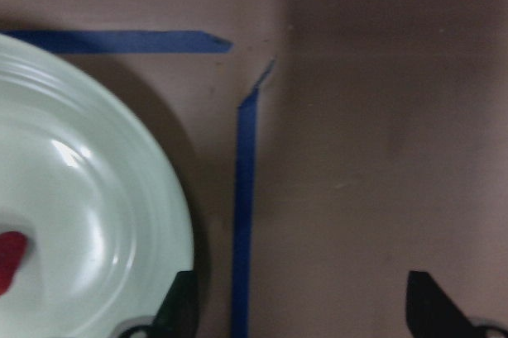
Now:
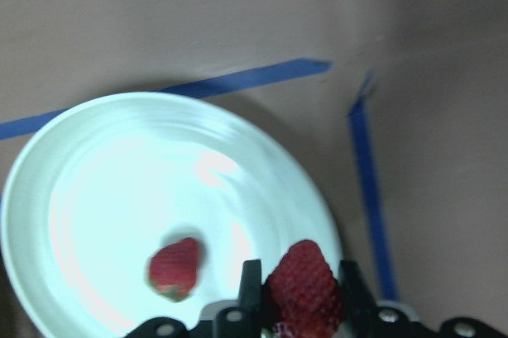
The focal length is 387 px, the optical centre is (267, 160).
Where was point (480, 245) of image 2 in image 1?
[404, 251]
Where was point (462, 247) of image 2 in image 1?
[387, 253]
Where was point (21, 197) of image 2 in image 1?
out of view
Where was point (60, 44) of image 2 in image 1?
out of view
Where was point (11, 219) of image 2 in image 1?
out of view
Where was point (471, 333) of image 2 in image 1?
on the gripper
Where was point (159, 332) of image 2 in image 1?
on the gripper
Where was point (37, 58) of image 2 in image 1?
out of view
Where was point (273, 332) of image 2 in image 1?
out of view
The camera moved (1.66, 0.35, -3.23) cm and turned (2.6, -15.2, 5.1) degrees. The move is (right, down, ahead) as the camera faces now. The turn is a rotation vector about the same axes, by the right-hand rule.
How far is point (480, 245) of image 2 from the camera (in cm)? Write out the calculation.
Same point in image 1: (404, 251)
Lens distortion: small
With the camera's turn undone = (404, 251) rotated by (-2.6, 15.2, -5.1) degrees = (548, 265)
Shift in x = 548 - 480 = 68 px
Pixels from centre = 548 - 267 = 281 px
Depth = (focal length * move right - pixels from centre * move ahead) / shift = (387 * 1.66 - 281 * (-3.23)) / 68 = (642.42 - (-907.63)) / 68 = 1550.05 / 68 = 22.8 cm
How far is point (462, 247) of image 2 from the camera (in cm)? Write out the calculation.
Same point in image 1: (387, 253)
Lens distortion: small
With the camera's turn undone = (387, 253) rotated by (-2.6, 15.2, -5.1) degrees = (526, 268)
Shift in x = 526 - 462 = 64 px
Pixels from centre = 526 - 267 = 259 px
Depth = (focal length * move right - pixels from centre * move ahead) / shift = (387 * 1.66 - 259 * (-3.23)) / 64 = (642.42 - (-836.57)) / 64 = 1478.99 / 64 = 23.1 cm
